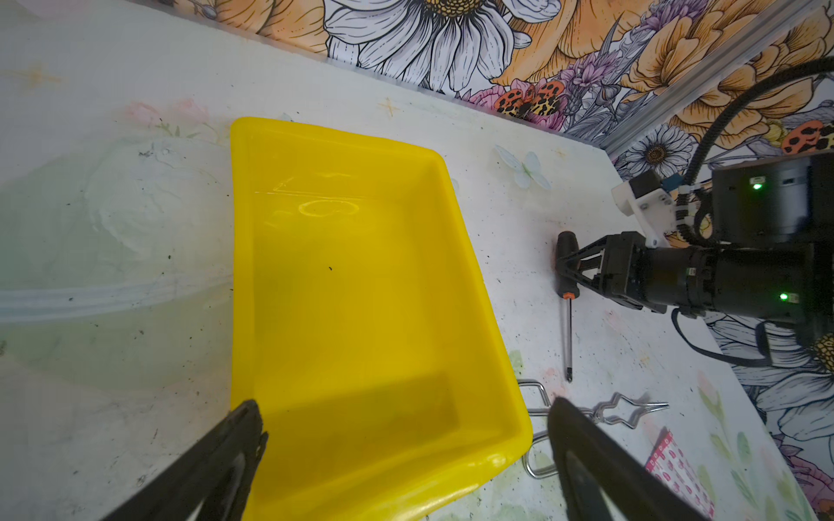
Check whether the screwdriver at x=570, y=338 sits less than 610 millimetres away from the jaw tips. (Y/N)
Y.
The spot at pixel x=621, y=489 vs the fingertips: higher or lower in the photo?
Lower.
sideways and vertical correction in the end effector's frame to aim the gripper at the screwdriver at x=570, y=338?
Right by 206 millimetres and down by 166 millimetres.
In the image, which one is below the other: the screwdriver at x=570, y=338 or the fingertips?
The fingertips.
